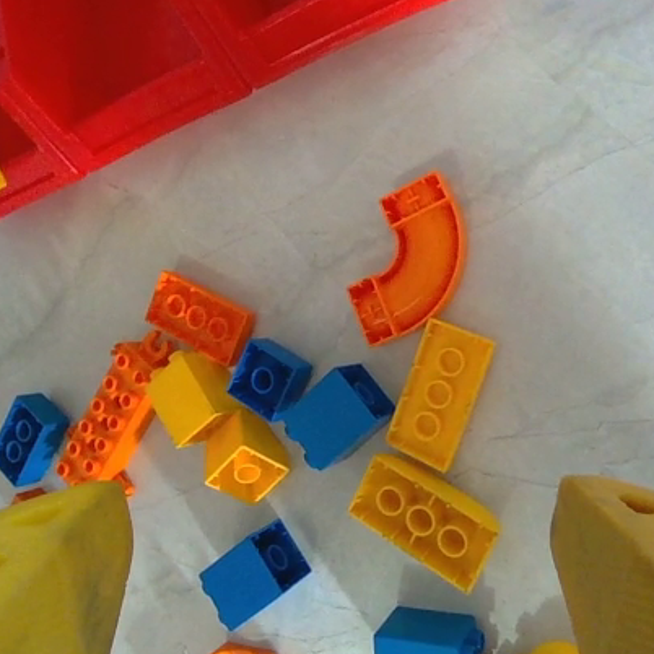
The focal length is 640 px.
(1) If you compare how far the small blue brick near (34,427) and the blue lego near (265,565) are from the gripper's fingertips, which one is farther?
Solution: the small blue brick
(2) So if the blue lego near (265,565) were to go to where the orange curved lego near (392,303) is, what's that move in the camera's left/right, up/down and forward/back? Use cm. Round it.
Solution: 6 cm to the right, 13 cm up and 0 cm forward
